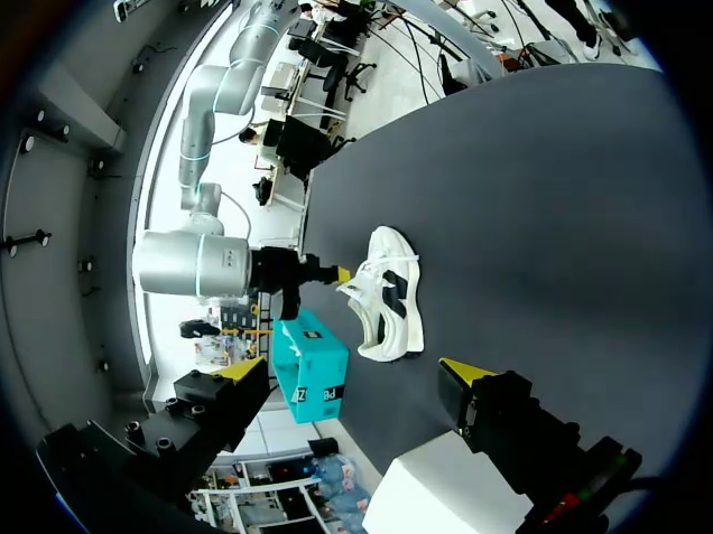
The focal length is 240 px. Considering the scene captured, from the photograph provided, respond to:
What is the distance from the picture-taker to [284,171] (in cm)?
274.0

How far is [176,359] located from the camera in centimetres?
278.3

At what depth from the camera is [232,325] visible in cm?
274.1

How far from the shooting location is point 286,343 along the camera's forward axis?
0.999 metres

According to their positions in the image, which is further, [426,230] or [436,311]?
[426,230]

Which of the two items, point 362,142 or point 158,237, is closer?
point 158,237

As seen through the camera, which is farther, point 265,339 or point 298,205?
point 265,339

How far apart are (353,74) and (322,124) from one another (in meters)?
1.082

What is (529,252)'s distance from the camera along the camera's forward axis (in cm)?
27.4

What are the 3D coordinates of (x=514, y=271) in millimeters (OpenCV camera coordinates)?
(234, 5, 296)

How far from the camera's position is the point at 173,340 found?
2.737 metres

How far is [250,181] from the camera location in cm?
298.6

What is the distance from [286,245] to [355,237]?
288.9cm

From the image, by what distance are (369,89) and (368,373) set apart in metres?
2.965

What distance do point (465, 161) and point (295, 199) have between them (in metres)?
3.199

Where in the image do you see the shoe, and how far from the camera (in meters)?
[383, 296], 0.452 meters

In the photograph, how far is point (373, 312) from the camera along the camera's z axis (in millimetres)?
456

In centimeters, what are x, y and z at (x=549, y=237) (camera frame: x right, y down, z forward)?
(26.8, -4.3, 24.6)
